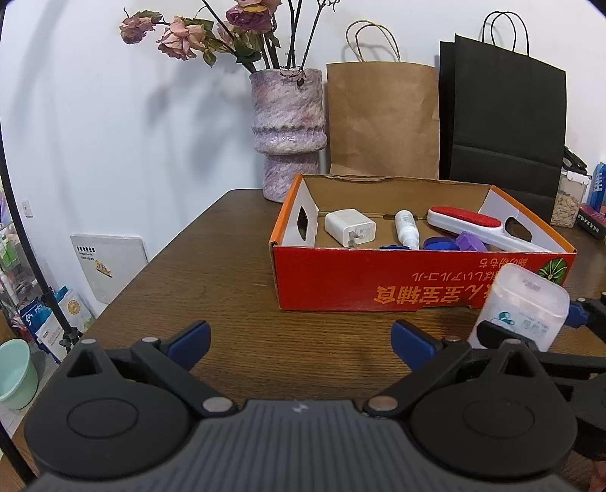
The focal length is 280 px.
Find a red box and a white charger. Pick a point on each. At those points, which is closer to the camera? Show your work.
Red box: pixel (318, 274), depth ≈ 23.3 cm
White charger: pixel (348, 226), depth ≈ 34.7 cm
Compare the depths: 23.3 < 34.7
Closer: red box
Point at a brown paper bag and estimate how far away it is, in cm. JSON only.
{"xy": [383, 120], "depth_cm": 44.2}
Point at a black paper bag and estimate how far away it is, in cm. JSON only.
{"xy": [502, 100], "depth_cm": 33.7}
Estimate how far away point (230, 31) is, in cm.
36.4
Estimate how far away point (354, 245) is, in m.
0.360
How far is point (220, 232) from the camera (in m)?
0.417
